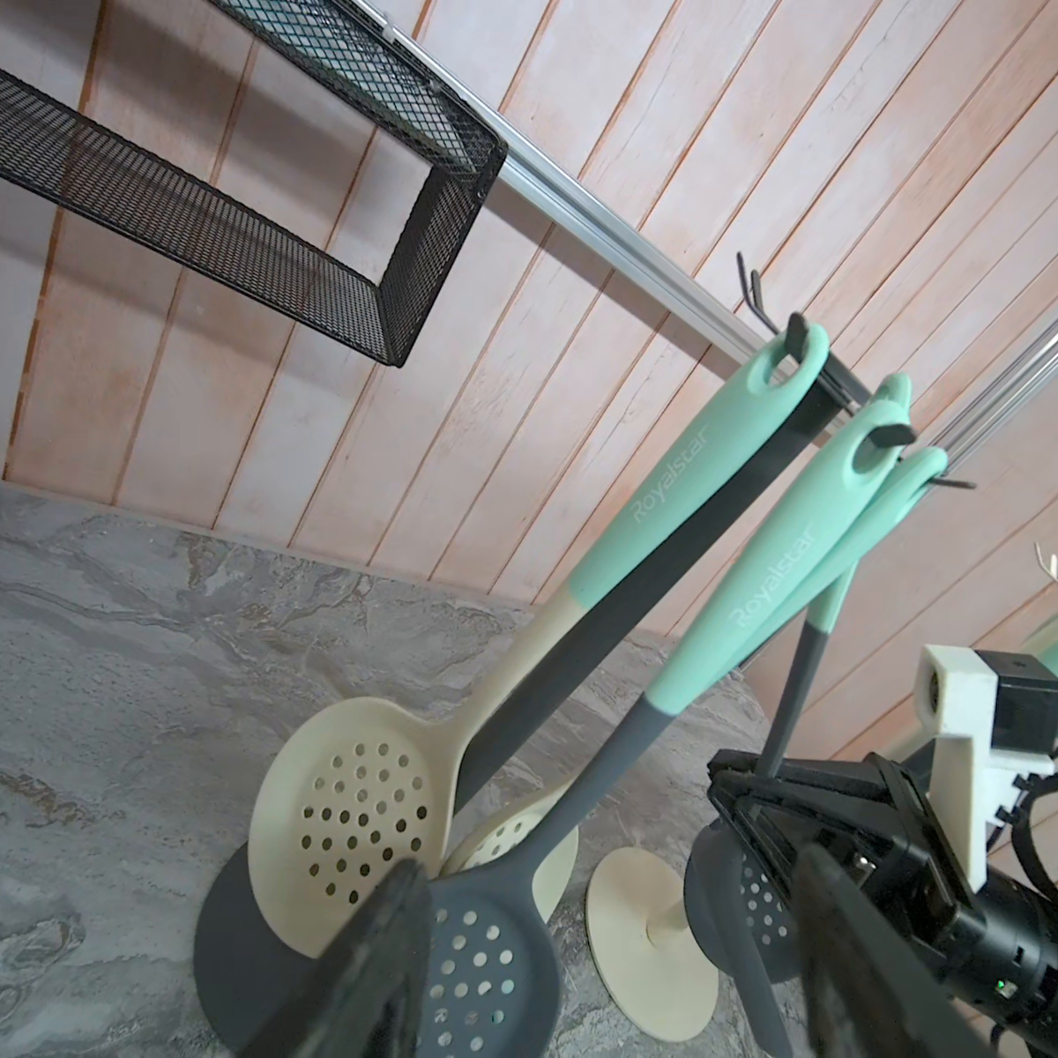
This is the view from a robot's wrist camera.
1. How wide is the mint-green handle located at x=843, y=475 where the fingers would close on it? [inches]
0.7 in.
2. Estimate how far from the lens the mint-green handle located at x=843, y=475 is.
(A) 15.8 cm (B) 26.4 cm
(A)
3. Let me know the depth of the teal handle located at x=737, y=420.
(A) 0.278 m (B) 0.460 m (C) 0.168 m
(C)
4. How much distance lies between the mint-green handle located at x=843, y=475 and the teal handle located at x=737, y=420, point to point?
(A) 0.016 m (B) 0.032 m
(B)
